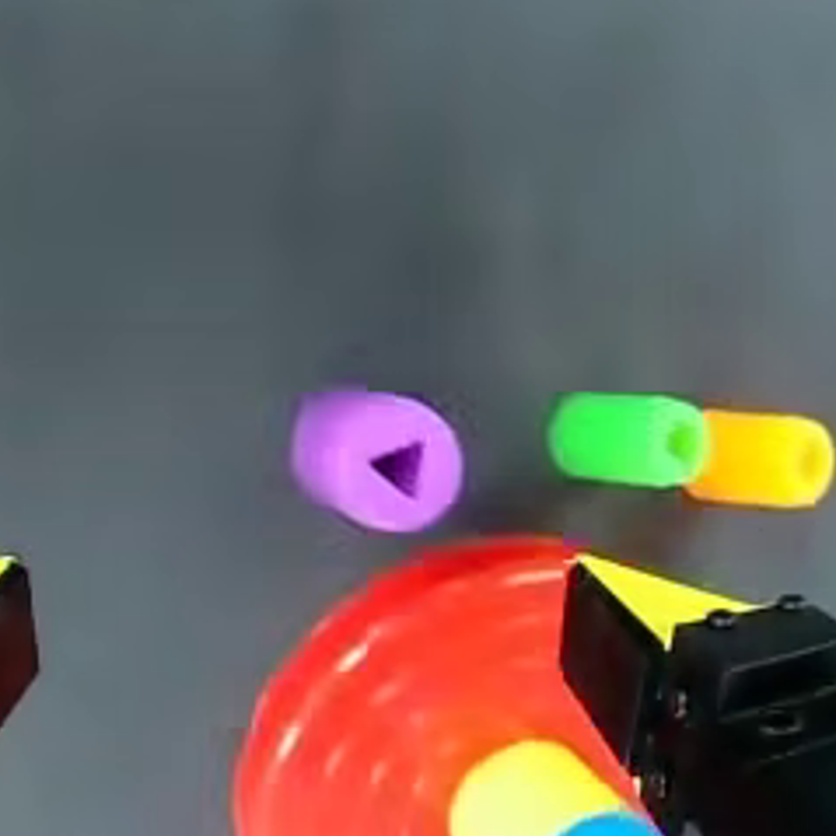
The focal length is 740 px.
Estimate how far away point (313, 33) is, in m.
0.231
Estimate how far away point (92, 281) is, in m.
0.209
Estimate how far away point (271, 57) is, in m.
0.227
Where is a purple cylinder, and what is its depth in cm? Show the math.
Position in the image: (376, 459)
Edges: (377, 393), (377, 529)
Span in pixels = 529 - 393 = 136 px
Actual span ≈ 3.1 cm
Distance = focal length · actual span / span in pixels = 740 · 3.1 / 136 = 16.9 cm
